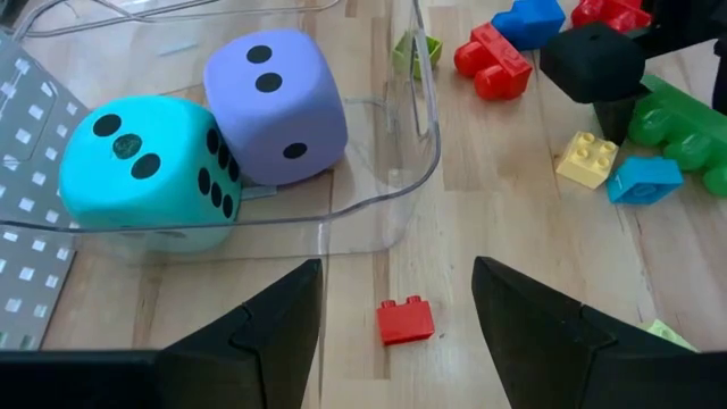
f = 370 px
If the photo is trimmed a little at a time from the bottom, which of the purple die @ 275,105 or the small red block @ 406,322 gets cut off first?
A: the purple die
B: the small red block
B: the small red block
If the frame stays fixed, which way must the picture move to put the teal die @ 142,170 in the centre, left or right?
A: left
B: right
B: right
Pulling a string tight with the teal die @ 142,170 as the anchor and the purple die @ 275,105 as the far end, which way does it stretch in the image, right or left?
A: right
B: left
A: right
If the small red block @ 406,322 tows the purple die @ 275,105 behind it, which way is the pair heading in the image, right or left?
A: left
B: right
B: right
